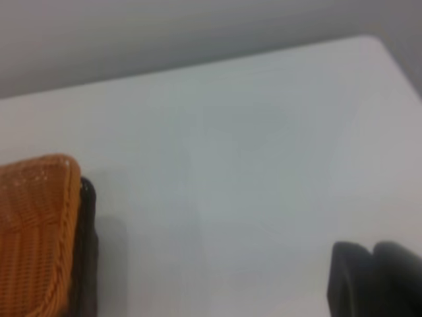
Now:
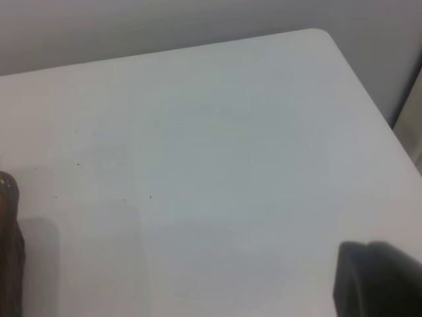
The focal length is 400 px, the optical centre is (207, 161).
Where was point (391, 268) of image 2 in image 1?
on the gripper
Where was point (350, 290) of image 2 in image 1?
on the gripper
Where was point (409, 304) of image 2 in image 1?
on the gripper
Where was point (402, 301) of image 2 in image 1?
on the gripper
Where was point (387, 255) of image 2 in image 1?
on the gripper
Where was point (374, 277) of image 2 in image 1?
on the gripper
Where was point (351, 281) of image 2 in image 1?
on the gripper
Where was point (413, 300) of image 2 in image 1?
on the gripper
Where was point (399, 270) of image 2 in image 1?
on the gripper
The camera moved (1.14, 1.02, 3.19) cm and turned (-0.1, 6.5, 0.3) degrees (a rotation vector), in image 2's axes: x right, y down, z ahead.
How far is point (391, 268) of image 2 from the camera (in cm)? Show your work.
Same point in image 1: it moves with the camera, so can't triangulate
Estimated depth ≈ 10.5 cm
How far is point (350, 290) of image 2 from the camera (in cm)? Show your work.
Same point in image 1: it moves with the camera, so can't triangulate
Estimated depth ≈ 11.1 cm
